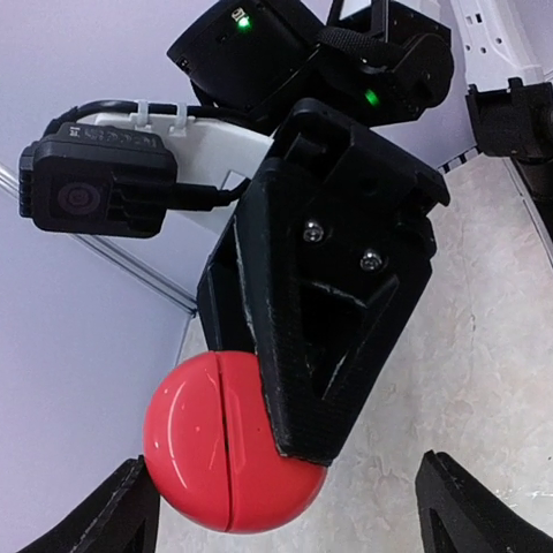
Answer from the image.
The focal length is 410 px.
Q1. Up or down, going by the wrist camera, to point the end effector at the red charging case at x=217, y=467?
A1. Up, as the camera sees it.

